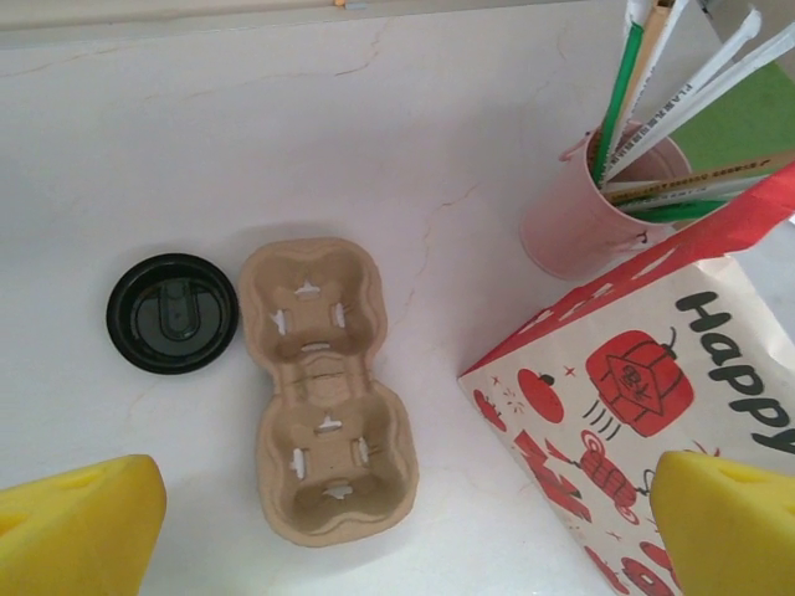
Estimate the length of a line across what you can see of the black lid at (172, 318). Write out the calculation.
True size ≈ 8.9 cm
Opposite edges: (172, 253), (172, 374)
Size in the image = 374 − 253 = 121 px
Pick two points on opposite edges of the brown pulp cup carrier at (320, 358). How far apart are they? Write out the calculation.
True size ≈ 21.1 cm
Opposite edges: (304, 240), (347, 541)
Size in the image = √((347 − 304)² + (541 − 240)²) = 304 px
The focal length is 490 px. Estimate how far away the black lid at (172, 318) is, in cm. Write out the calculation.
Depth = focal length × true size ÷ size in the image = 490 × 8.9 ÷ 121 = 36.0 cm
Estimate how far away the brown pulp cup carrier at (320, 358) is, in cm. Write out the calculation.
Depth = focal length × true size ÷ size in the image = 490 × 21.1 ÷ 304 = 34.0 cm
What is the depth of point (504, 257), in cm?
45.4
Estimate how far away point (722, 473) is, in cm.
7.9
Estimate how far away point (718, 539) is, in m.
0.076
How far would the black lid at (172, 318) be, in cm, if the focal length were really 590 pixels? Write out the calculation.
Depth = focal length × true size ÷ size in the image = 590 × 8.9 ÷ 121 = 43.4 cm
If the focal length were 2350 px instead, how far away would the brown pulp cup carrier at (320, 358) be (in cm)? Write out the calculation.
Depth = focal length × true size ÷ size in the image = 2350 × 21.1 ÷ 304 = 163.1 cm
